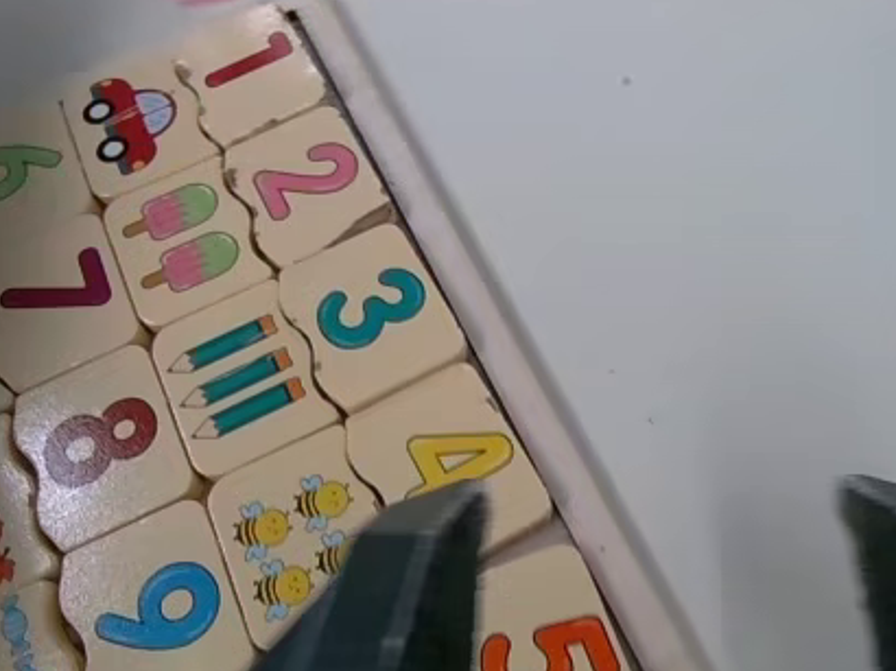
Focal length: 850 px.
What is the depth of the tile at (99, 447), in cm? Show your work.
Actual size ≈ 2.6 cm
Edges: (38, 474), (170, 417)
Apparent size = √((170 − 38)² + (474 − 417)²) = 144 px
Distance from the camera = focal length × actual size / apparent size = 850 × 2.6 / 144 = 15.3 cm
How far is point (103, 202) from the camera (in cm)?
17.8
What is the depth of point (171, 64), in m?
0.194
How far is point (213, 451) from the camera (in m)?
0.155
